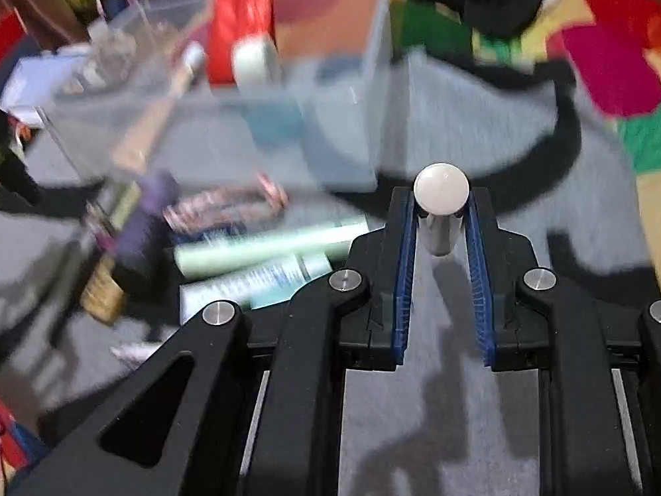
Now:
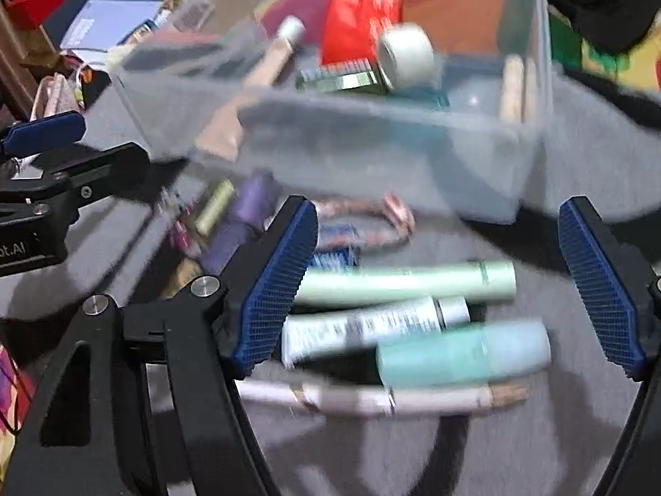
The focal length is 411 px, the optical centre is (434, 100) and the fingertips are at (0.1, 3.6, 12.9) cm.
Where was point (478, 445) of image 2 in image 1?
[354, 393]
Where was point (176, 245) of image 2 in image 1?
[102, 247]
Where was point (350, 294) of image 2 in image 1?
[229, 259]
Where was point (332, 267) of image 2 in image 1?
[215, 240]
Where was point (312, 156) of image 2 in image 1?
[203, 155]
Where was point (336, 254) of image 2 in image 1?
[220, 230]
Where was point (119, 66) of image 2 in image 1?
[45, 103]
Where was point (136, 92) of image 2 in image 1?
[61, 125]
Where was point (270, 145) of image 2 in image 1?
[169, 153]
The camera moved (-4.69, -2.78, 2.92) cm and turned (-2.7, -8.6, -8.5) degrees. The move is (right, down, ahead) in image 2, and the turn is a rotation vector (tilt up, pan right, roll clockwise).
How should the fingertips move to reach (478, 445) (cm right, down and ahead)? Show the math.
In image 1: (354, 393)
Lens distortion: too large to triangulate
Depth ≈ 12.0 cm
Right of the camera ≈ 1.8 cm
Down from the camera ≈ 13.8 cm
Offset = (right, down, depth) - fingertips = (1.8, 13.8, 12.0) - (0.1, 3.6, 12.9) = (1.7, 10.2, -0.9) cm
Between the fingers? no
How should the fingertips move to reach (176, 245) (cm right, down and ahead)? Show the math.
In image 1: (102, 247)
Lens distortion: significant, but it mostly cancels in the depth
With the camera's turn undone = (102, 247) rotated by (2.7, 8.6, 8.5) degrees = (183, 172)
Disparity in y = 172 - 245 = -73 px
Pixels from centre = 172 - 100 = 72 px
Depth = (focal length · move down - pixels from centre · move ahead) / disparity = (411 · (-2.78) - 72 · 2.92) / (-73) = (-1142.58 - 210.24) / (-73) = -1352.82 / (-73) = 18.5 cm
Right of the camera ≈ -14.3 cm
Down from the camera ≈ 8.0 cm
Offset = (right, down, depth) - fingertips = (-14.3, 8.0, 18.5) - (0.1, 3.6, 12.9) = (-14.4, 4.4, 5.6) cm
Between the fingers? no
